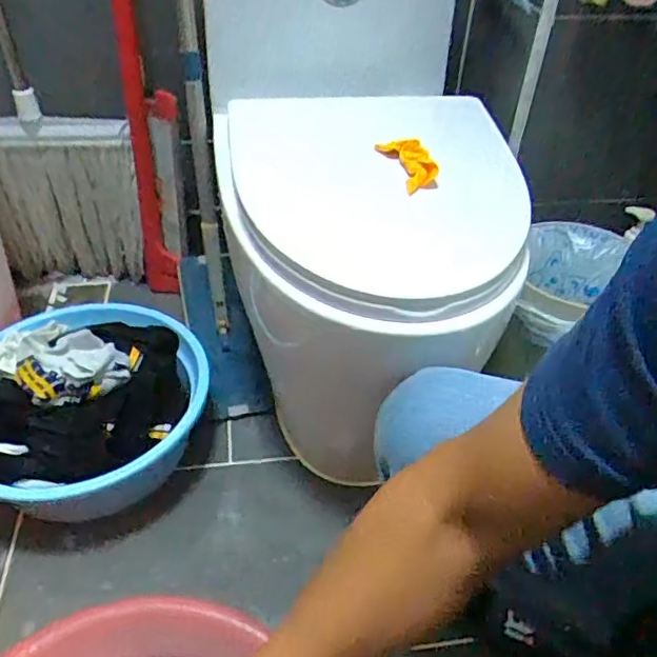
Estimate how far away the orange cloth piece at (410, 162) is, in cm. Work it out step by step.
Edge pixels: (394, 140), (430, 188)
Actual size ≈ 7.2 cm
Size in pixels = √((430 − 394)² + (188 − 140)²) = 60 px
Focal length ≈ 590 px
Distance = focal length × actual size / size in pixels = 590 × 7.2 / 60 = 70.8 cm
